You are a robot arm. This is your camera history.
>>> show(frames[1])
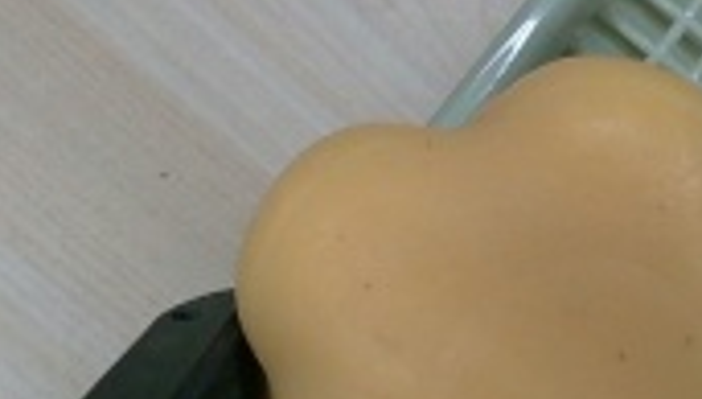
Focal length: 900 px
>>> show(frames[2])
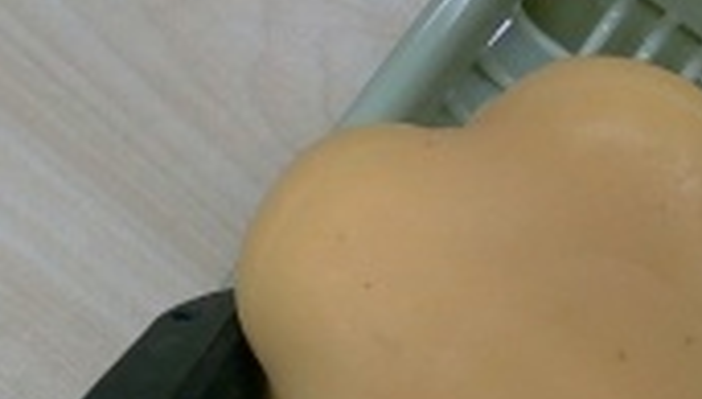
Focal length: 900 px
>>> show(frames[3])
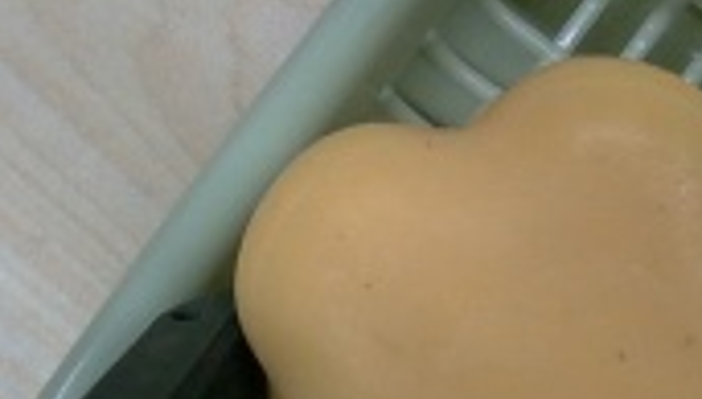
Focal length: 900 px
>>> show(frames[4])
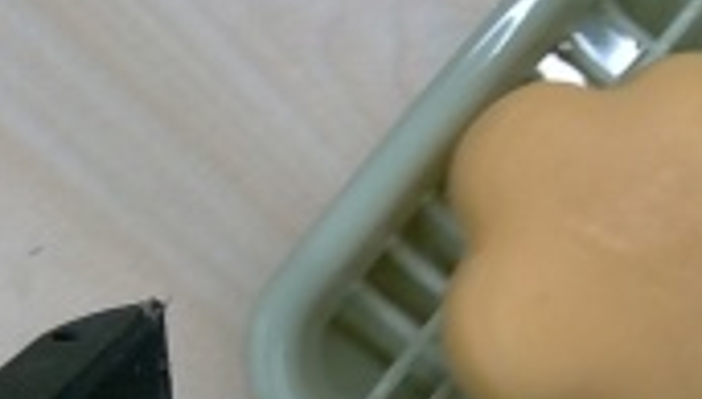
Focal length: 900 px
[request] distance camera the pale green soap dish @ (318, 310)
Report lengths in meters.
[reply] ~0.143 meters
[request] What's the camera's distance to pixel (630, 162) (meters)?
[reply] ~0.124 meters
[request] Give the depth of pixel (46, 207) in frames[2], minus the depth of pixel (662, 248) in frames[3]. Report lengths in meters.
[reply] 0.103 meters
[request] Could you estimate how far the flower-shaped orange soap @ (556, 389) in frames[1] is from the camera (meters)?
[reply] ~0.073 meters
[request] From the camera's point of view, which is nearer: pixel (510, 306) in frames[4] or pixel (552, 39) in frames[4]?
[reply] pixel (510, 306) in frames[4]
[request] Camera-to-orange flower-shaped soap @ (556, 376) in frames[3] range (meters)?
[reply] ~0.072 meters
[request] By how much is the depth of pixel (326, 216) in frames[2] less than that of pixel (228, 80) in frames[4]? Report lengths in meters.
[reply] 0.101 meters
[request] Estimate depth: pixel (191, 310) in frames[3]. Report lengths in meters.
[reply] ~0.102 meters
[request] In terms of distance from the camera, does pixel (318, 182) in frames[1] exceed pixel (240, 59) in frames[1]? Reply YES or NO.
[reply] NO
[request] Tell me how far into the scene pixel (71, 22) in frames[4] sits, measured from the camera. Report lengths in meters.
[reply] ~0.183 meters
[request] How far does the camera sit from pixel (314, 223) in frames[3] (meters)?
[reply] ~0.078 meters
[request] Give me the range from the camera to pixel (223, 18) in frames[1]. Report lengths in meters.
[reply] ~0.199 meters
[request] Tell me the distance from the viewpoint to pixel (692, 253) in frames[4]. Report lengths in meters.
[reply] ~0.119 meters
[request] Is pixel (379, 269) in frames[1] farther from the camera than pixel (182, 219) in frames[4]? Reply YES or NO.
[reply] NO
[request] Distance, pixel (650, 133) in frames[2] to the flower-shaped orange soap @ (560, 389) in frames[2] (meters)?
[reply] ~0.023 meters
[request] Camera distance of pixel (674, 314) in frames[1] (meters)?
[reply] ~0.071 meters
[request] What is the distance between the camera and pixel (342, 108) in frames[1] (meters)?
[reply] ~0.194 meters
